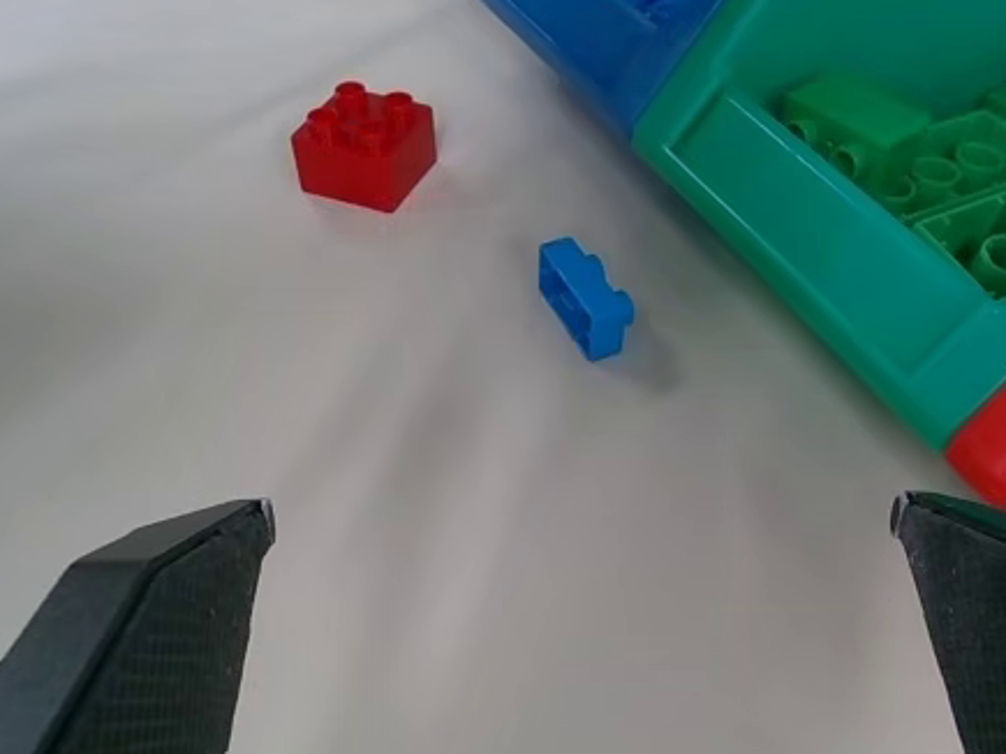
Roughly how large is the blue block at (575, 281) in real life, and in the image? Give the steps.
True size ≈ 3.2 cm
Edges: (549, 244), (621, 346)
Apparent size = √((621 - 549)² + (346 - 244)²) = 125 px
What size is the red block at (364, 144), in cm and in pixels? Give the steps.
True size ≈ 4.0 cm
Edges: (296, 129), (433, 161)
Apparent size = √((433 - 296)² + (161 - 129)²) = 141 px
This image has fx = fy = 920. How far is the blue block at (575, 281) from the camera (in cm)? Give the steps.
Depth = focal length · true size / apparent size = 920 · 3.2 / 125 = 23.6 cm
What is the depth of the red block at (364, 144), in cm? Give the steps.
Depth = focal length · true size / apparent size = 920 · 4.0 / 141 = 26.1 cm
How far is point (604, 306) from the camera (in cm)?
21.9
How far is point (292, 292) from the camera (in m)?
0.242
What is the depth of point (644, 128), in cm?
23.6
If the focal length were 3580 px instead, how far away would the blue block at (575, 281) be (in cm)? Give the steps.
Depth = focal length · true size / apparent size = 3580 · 3.2 / 125 = 91.6 cm
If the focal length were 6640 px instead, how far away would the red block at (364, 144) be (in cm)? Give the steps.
Depth = focal length · true size / apparent size = 6640 · 4.0 / 141 = 188.4 cm
